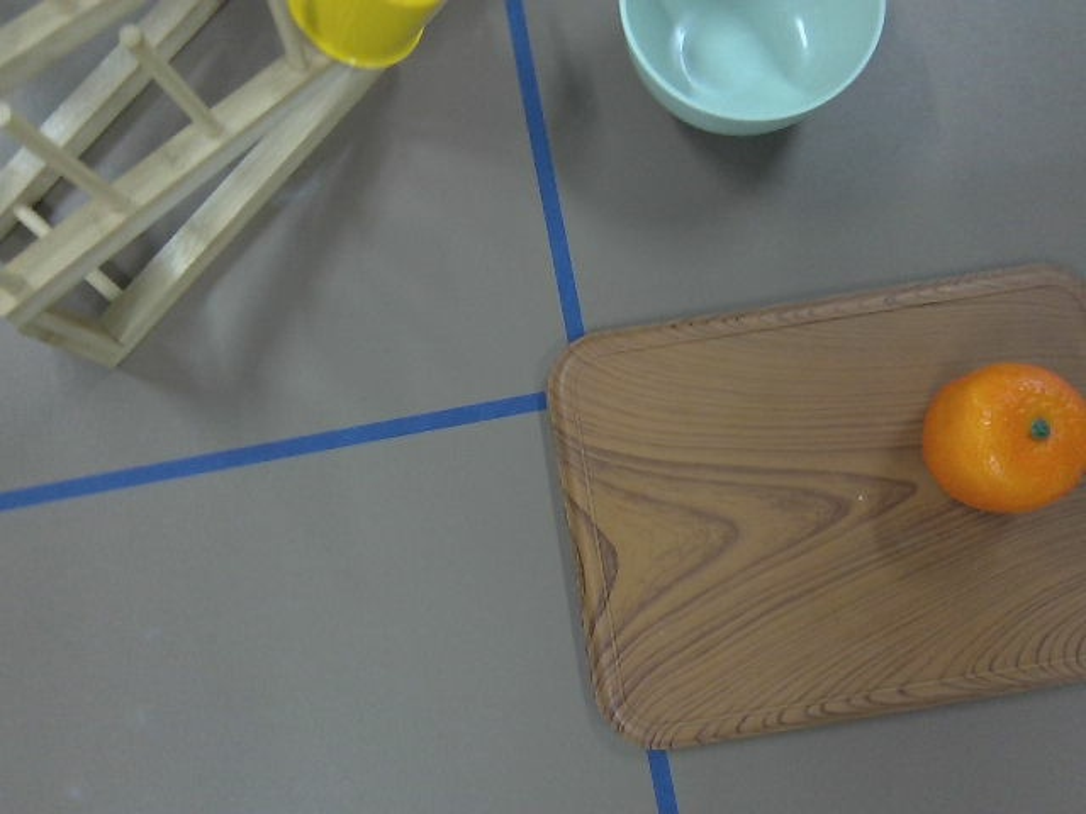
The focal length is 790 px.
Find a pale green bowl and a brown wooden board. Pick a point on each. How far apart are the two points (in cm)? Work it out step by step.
Pale green bowl: at (737, 66), depth ≈ 45.2 cm
Brown wooden board: at (786, 577), depth ≈ 40.9 cm
Gap across the image ≈ 28.4 cm
Depth gap = 45.2 - 40.9 = 4.3 cm
Distance = √(gap across the image² + depth gap²) = √(28.4² + 4.3²) = 28.7 cm
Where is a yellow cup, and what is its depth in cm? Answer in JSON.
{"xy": [360, 33], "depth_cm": 38.9}
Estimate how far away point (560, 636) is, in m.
0.417
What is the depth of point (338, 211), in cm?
45.1
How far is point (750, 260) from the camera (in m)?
0.441
